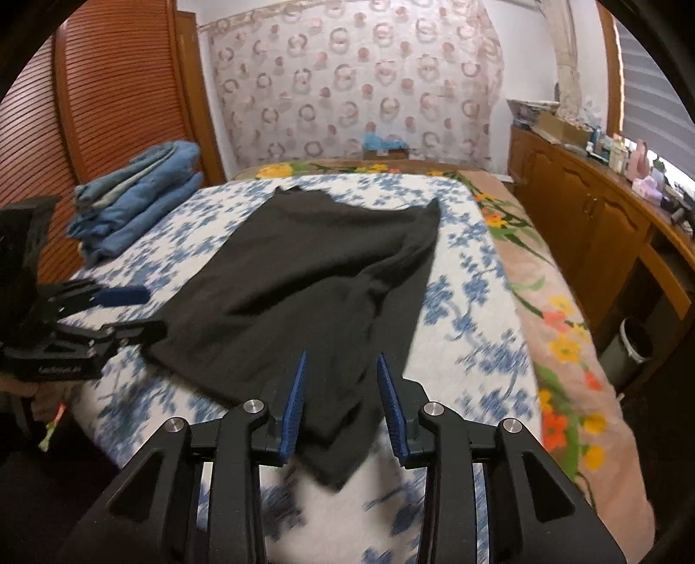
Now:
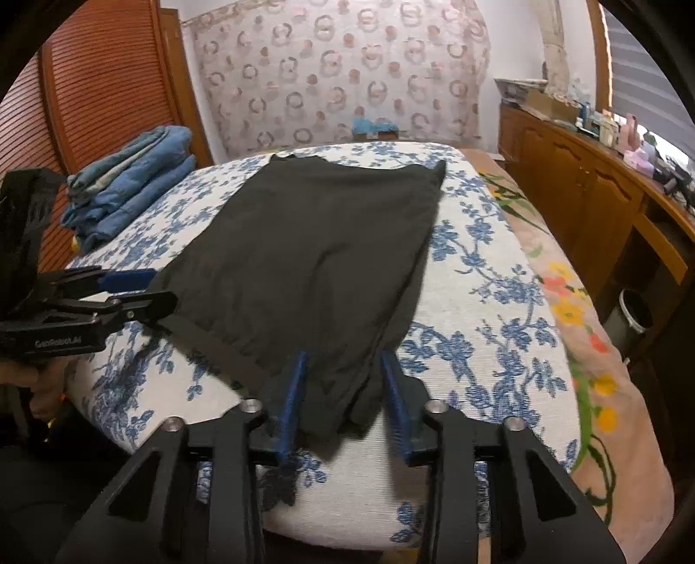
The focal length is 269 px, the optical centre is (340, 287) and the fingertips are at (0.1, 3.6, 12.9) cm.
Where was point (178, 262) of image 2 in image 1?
[179, 297]
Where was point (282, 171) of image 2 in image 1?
[285, 205]
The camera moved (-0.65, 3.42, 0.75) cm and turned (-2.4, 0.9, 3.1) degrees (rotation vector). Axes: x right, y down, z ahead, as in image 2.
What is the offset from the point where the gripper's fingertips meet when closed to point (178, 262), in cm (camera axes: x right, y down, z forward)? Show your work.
Match in image 1: (179, 297)
Lens distortion: too large to triangulate
Estimated depth ≈ 20.9 cm
Right of the camera ≈ -14.6 cm
Down from the camera ≈ -2.2 cm
Offset = (right, down, depth) − fingertips = (-14.6, -2.2, 20.9) − (0.1, 3.6, 12.9) = (-14.7, -5.8, 8.0) cm
Would the fingertips close on that exact spot? no
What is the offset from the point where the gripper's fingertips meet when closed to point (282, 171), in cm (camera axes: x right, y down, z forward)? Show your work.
Match in image 1: (285, 205)
Lens distortion: too large to triangulate
Estimated depth ≈ 28.8 cm
Right of the camera ≈ -6.8 cm
Down from the camera ≈ -13.6 cm
Offset = (right, down, depth) − fingertips = (-6.8, -13.6, 28.8) − (0.1, 3.6, 12.9) = (-6.9, -17.2, 15.9) cm
Would the fingertips close on that exact spot? no
